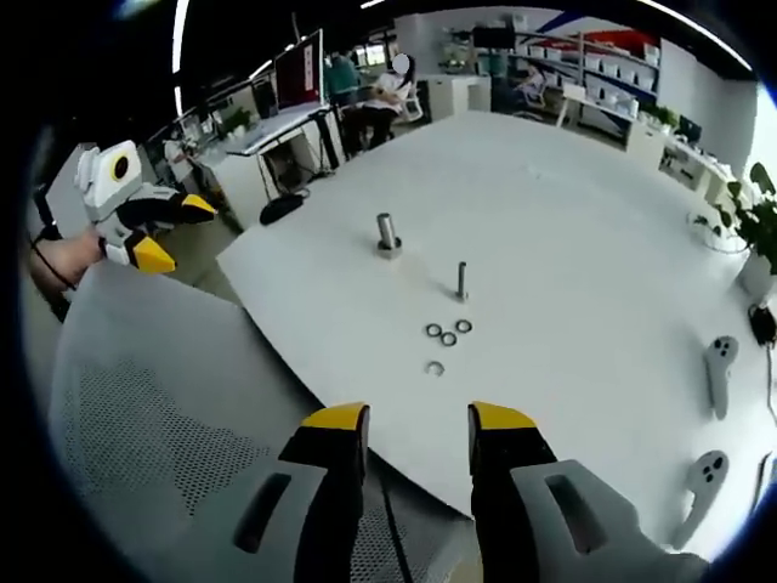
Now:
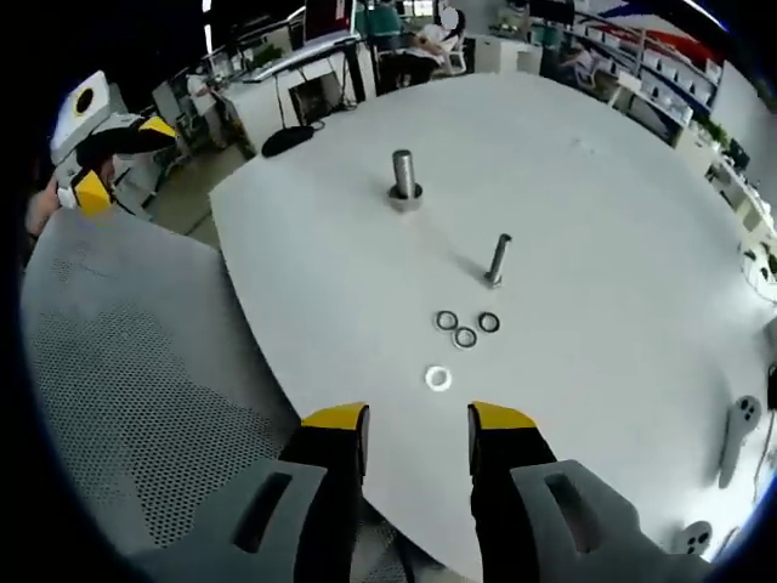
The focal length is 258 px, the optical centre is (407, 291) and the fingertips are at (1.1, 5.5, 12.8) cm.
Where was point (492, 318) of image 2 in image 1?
[465, 323]
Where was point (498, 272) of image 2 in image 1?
[464, 291]
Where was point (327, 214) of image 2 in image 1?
[330, 268]
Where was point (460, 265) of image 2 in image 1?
[438, 290]
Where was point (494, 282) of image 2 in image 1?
[463, 298]
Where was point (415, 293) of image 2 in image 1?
[408, 315]
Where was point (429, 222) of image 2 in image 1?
[410, 264]
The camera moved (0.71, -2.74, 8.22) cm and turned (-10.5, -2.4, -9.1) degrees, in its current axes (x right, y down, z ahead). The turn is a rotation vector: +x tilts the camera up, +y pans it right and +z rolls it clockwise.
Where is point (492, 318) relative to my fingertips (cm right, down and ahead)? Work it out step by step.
Match in image 1: (465, 323)
Lens distortion: small
With the camera's turn undone = (465, 323) rotated by (10.5, 2.4, 9.1) degrees = (474, 285)
Disparity in y = 285 - 318 = -33 px
Pixels from centre = 285 - 291 = -6 px
Depth = (focal length * move down - pixels from centre * move ahead) / disparity = (258 * (-2.74) - (-6) * 8.22) / (-33) = (-706.92 - (-49.32)) / (-33) = -657.6 / (-33) = 19.9 cm
Right of the camera ~ 6.8 cm
Down from the camera ~ 2.2 cm
From the fingertips = (right, down, depth) - fingertips = (6.8, 2.2, 19.9) - (1.1, 5.5, 12.8) = (5.7, -3.3, 7.1) cm
Would the fingertips close on that exact spot? no
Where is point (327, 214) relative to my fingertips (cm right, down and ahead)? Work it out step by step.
Match in image 1: (330, 268)
Lens distortion: too large to triangulate
Estimated depth ~ 28.1 cm
Right of the camera ~ -9.4 cm
Down from the camera ~ -9.0 cm
From the fingertips = (right, down, depth) - fingertips = (-9.4, -9.0, 28.1) - (1.1, 5.5, 12.8) = (-10.5, -14.5, 15.3) cm
Would the fingertips close on that exact spot? no
